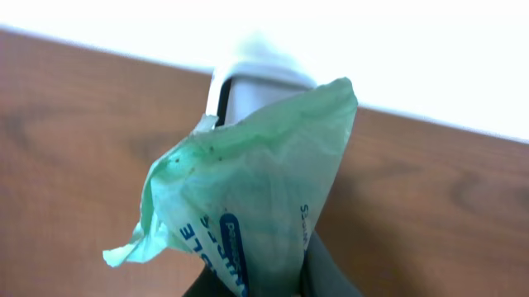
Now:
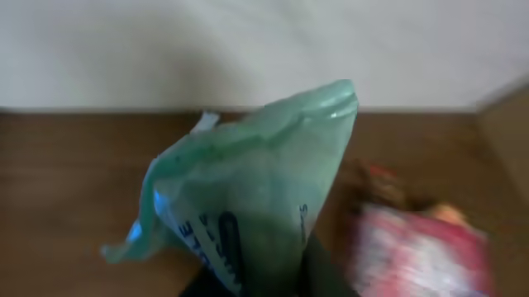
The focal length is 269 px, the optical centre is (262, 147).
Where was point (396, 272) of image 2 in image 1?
out of view
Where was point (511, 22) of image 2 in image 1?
out of view
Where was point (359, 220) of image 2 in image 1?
out of view
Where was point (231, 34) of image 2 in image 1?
out of view
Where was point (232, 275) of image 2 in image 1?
on the gripper
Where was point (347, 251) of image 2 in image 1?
out of view
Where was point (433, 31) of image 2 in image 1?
out of view
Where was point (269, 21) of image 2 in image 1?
out of view
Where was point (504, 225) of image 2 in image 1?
out of view
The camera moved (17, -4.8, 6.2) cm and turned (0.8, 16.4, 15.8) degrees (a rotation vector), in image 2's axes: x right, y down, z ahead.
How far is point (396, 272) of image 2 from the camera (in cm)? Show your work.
In image 1: out of view, so can't triangulate
Depth ≈ 24.9 cm
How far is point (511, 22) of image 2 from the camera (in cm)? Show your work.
In image 1: out of view, so can't triangulate
Depth ≈ 31.6 cm
